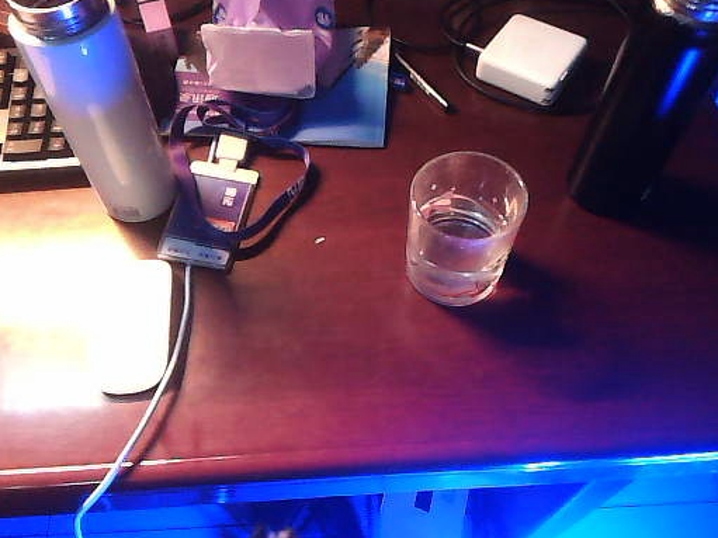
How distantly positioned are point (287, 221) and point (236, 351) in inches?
4.94

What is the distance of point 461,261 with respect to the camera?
1.477 feet

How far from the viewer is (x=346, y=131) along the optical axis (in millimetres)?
585

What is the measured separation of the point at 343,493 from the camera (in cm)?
45.4

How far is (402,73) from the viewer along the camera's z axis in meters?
0.631

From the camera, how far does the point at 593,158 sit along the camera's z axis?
0.511m

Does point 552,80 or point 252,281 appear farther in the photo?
point 552,80

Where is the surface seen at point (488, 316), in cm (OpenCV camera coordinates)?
(9.9, 3.7, 49.1)

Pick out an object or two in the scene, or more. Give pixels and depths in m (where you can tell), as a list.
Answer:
- glass cup (467, 226)
- thermos (656, 79): 0.431 m
- lanyard badge (215, 204): 0.537 m
- mouse (139, 326): 0.476 m

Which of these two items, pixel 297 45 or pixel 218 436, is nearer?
pixel 218 436

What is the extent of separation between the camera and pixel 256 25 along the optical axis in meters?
0.533

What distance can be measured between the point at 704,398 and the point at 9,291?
1.731 feet

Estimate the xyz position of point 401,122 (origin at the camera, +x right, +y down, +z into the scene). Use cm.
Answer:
(3.9, -13.7, 60.1)

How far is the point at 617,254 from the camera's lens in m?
0.522

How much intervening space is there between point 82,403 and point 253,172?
237mm

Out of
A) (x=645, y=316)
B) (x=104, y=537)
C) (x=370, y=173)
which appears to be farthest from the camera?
(x=104, y=537)

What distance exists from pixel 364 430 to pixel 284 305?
4.61 inches

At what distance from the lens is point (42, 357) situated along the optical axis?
18.47 inches
